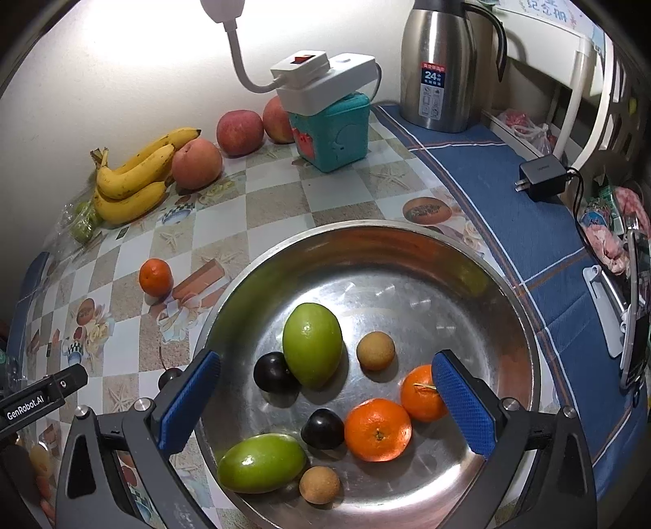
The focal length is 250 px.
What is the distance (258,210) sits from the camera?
0.836ft

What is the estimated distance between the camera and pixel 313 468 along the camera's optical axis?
0.12 m

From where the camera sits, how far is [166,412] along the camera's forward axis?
0.06 metres

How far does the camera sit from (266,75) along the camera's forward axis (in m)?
0.30

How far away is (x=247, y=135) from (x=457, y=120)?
1.092ft

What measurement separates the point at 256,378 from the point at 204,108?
0.42 metres

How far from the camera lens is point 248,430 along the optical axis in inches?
5.66

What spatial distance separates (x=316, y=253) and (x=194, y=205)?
0.644 feet

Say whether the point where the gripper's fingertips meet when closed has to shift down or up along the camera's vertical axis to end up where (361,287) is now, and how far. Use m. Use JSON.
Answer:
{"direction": "up", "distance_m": 0.030}

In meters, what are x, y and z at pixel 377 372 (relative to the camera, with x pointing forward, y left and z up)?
(0.164, -0.037, -0.065)

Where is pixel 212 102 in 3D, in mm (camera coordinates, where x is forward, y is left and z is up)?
(311, 187, 299)

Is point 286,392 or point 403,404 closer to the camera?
point 403,404

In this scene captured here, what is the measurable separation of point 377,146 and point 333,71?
139 mm

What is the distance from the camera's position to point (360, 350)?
0.16m

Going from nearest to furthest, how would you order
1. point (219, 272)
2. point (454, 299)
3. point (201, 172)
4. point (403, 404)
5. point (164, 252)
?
point (403, 404) < point (454, 299) < point (219, 272) < point (164, 252) < point (201, 172)

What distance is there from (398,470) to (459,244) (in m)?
0.17

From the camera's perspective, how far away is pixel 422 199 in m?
0.24

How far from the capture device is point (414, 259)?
18.8cm

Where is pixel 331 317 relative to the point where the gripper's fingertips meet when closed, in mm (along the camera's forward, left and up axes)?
(26, -3, 13)

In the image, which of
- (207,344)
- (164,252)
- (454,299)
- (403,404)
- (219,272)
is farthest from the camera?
(164,252)

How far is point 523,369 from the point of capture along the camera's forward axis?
0.12 meters

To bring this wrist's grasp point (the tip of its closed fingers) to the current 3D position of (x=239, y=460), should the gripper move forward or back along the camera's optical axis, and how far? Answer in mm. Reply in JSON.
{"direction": "back", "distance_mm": 24}

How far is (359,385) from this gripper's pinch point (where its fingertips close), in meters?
0.05

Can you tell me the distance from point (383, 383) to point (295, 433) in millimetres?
70

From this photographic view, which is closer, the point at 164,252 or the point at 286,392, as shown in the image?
the point at 286,392

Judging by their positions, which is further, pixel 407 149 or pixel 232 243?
pixel 407 149

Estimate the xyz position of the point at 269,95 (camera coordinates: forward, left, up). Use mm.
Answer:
(330, 92, 310)
